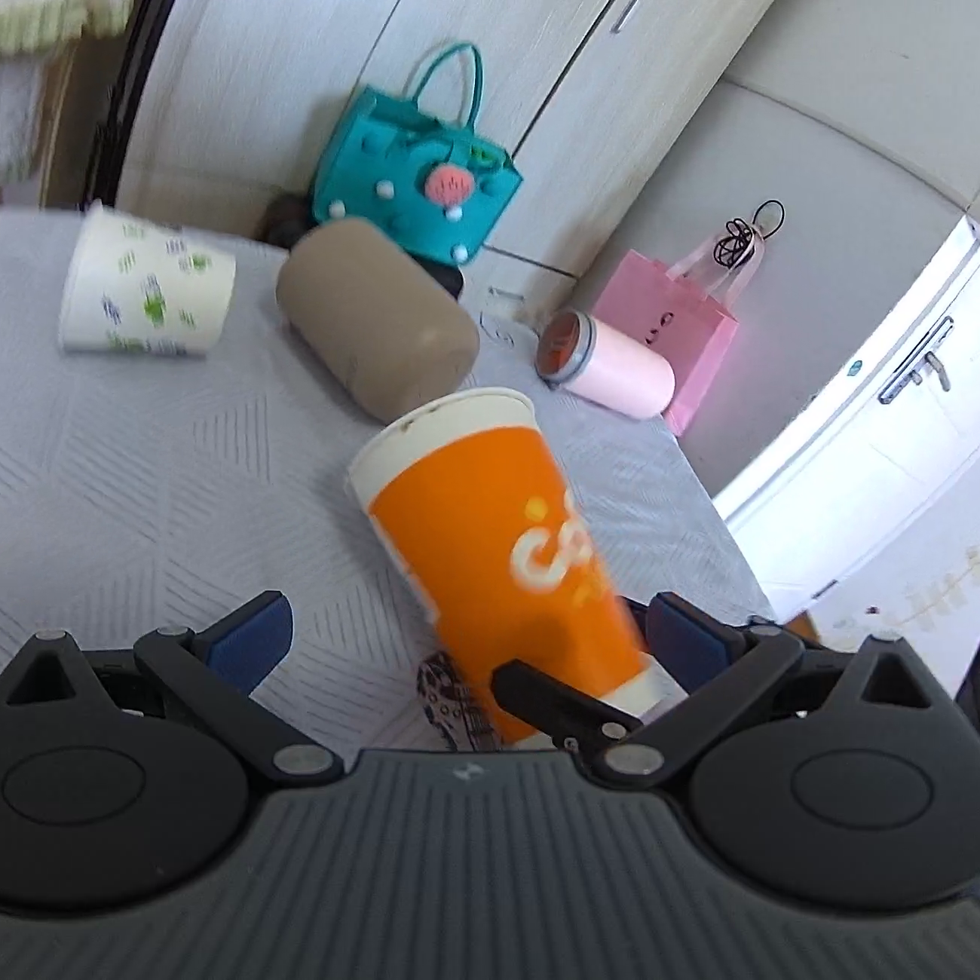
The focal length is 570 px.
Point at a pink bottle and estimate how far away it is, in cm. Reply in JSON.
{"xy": [585, 359], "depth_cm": 40.5}
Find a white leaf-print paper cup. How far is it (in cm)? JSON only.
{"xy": [145, 287], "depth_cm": 21.1}
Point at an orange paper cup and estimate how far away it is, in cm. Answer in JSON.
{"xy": [463, 491], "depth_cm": 18.0}
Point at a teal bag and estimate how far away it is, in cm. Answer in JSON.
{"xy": [434, 185], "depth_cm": 76.0}
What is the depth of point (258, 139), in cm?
78.3
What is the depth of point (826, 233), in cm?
77.6
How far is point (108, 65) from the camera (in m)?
0.708
